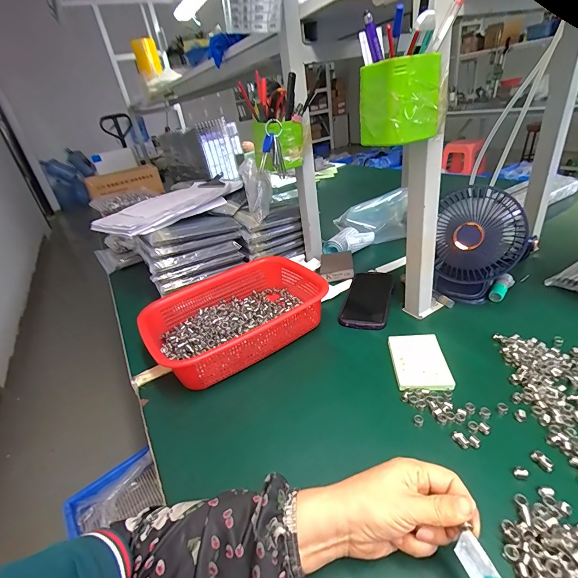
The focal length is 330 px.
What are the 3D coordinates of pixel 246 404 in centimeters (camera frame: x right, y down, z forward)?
(-6.1, 16.5, 47.2)

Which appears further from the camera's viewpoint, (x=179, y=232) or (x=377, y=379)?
(x=179, y=232)

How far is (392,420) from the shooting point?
39.8 cm

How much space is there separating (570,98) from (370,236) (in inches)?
16.72

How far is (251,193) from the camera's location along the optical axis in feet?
2.345

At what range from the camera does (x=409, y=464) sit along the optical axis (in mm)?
272

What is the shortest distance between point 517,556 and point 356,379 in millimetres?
232

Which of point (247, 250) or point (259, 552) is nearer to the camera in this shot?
point (259, 552)

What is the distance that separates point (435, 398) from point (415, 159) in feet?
0.998

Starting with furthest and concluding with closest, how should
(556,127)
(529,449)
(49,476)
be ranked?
1. (49,476)
2. (556,127)
3. (529,449)

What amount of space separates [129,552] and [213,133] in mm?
1869

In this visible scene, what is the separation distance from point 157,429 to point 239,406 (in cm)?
11.1

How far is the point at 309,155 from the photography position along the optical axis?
66.9 cm

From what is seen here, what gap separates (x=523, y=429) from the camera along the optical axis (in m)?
0.357

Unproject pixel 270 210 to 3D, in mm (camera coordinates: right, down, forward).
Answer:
(-43, -180, 758)

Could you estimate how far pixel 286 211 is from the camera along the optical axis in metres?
0.765

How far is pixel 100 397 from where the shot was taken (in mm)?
1686

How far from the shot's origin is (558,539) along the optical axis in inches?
10.20

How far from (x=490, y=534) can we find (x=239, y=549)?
0.213 m

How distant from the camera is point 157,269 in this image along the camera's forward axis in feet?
2.133

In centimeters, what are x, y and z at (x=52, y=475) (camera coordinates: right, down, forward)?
(-104.7, 82.5, 145.4)

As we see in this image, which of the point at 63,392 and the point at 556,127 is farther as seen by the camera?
the point at 63,392

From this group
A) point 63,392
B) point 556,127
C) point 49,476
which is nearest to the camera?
point 556,127
